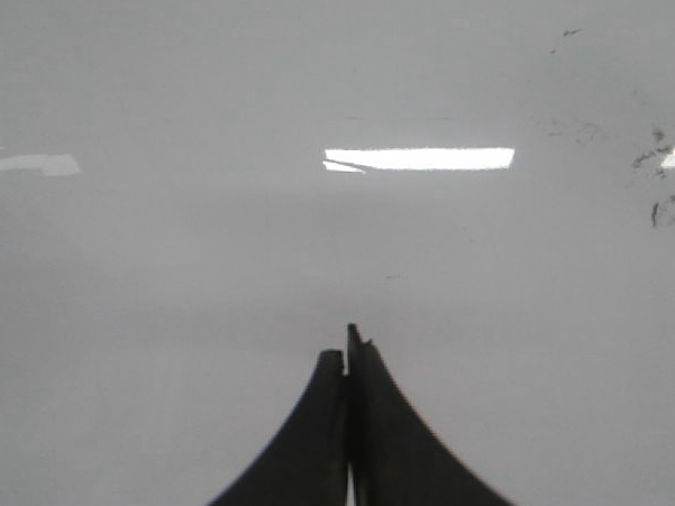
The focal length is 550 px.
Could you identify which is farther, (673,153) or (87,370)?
(87,370)

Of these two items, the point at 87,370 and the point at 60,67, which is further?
the point at 87,370

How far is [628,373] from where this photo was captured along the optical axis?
1.129 feet

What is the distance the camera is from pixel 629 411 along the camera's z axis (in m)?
0.35

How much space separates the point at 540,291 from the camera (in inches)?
13.38

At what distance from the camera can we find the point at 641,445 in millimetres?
351

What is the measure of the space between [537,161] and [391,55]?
10.7 centimetres

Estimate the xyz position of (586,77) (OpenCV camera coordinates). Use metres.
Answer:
(0.145, -0.102, 0.320)

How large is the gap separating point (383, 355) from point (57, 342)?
21.3 centimetres

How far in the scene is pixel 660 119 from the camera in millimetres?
321

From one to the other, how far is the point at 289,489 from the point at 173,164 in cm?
30.2

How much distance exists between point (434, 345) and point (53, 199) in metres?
0.26

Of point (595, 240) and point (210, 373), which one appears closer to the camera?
point (595, 240)

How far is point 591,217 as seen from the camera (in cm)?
33.2

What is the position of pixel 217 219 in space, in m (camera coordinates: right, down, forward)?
(-0.075, -0.021, 0.346)

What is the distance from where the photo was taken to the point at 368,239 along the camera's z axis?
0.34 metres

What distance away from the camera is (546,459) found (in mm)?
356

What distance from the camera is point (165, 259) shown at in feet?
1.16

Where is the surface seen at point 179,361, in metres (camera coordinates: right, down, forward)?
(-0.103, 0.071, 0.363)

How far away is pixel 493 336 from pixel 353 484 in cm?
27.0

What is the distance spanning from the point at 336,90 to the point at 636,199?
0.19 m
